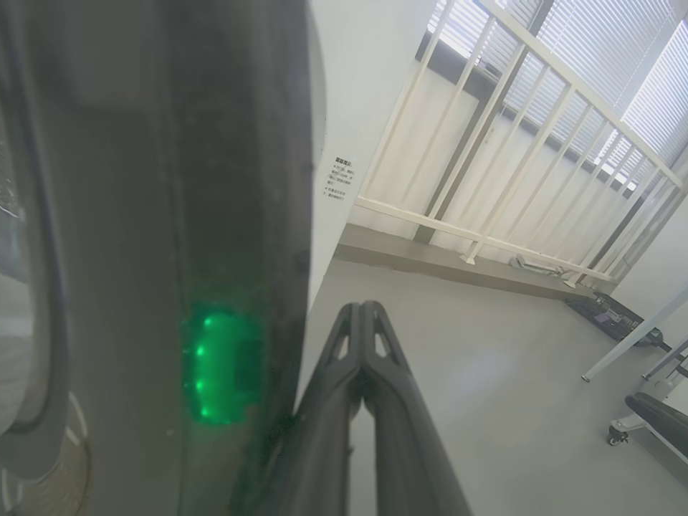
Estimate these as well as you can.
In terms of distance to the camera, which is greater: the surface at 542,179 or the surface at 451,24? the surface at 542,179
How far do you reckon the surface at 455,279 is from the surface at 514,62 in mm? approximately 791 millimeters
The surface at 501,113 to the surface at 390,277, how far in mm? approximately 739 millimeters
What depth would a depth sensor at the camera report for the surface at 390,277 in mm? approximately 1161 millimeters
